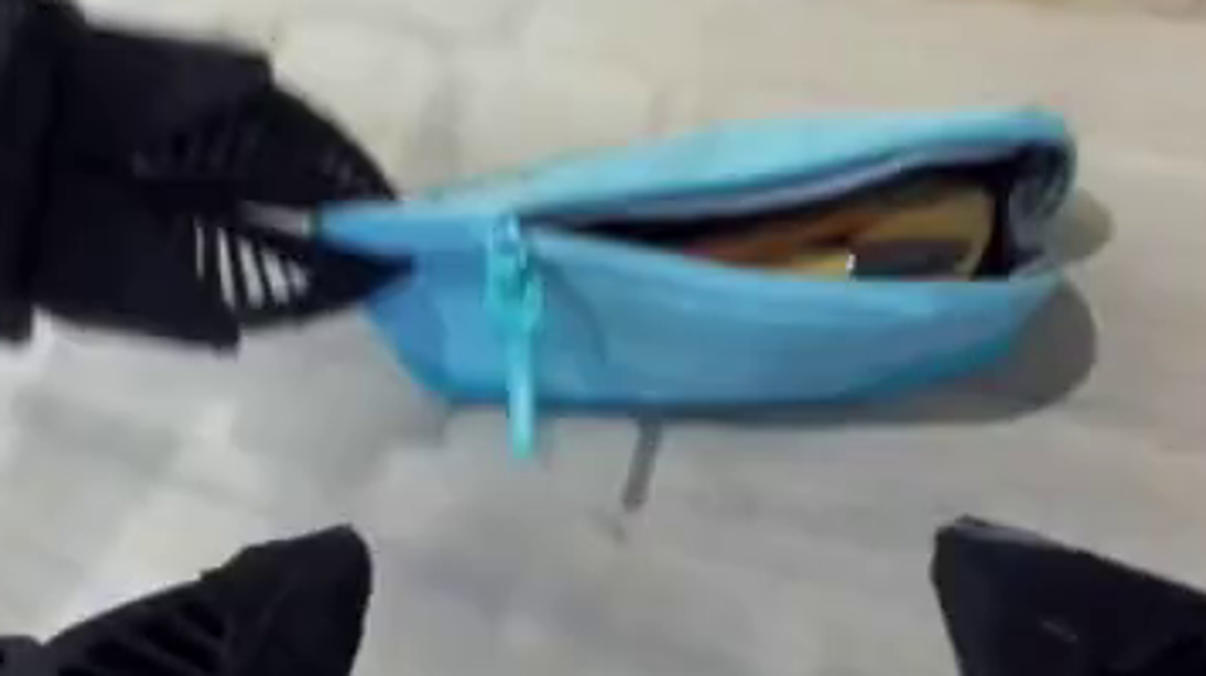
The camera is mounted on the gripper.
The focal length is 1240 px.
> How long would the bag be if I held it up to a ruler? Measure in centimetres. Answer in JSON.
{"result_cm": 21}
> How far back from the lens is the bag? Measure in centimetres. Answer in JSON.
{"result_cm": 36}
